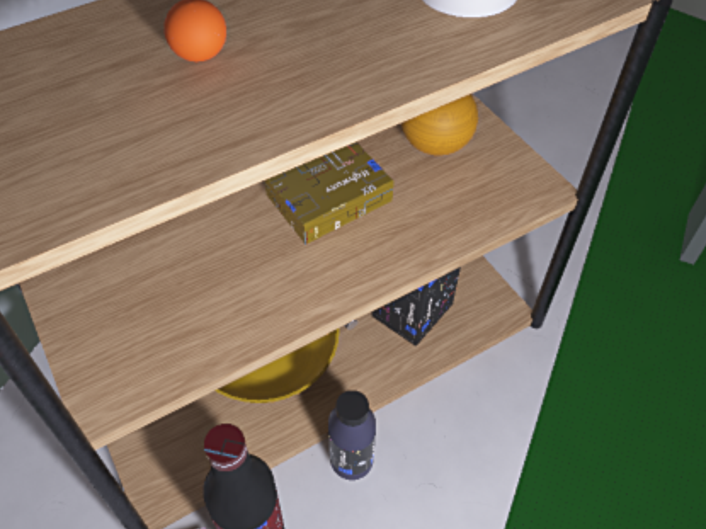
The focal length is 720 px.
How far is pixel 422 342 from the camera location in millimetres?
829

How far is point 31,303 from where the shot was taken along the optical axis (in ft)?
1.984

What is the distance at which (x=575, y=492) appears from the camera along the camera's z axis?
1477 millimetres

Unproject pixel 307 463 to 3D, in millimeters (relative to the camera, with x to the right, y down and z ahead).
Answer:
(-48, 208, 757)

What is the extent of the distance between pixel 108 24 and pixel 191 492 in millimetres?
459

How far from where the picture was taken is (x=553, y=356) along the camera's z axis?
0.837 metres

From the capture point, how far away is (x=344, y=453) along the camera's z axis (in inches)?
27.30

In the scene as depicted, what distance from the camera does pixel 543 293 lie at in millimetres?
804

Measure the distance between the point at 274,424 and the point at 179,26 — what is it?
45.7cm

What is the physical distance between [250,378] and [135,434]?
0.441ft

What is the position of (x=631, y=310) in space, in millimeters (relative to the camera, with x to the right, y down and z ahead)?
(660, 108, 1737)

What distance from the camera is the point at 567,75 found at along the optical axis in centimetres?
113.7

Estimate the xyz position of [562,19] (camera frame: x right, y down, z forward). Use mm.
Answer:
(146, -171, 501)

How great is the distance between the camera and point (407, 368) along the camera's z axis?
0.809 m

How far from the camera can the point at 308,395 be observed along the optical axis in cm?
78.8

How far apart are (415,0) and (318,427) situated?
0.449 m

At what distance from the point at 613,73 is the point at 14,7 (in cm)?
87.3

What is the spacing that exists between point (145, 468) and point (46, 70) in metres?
0.434
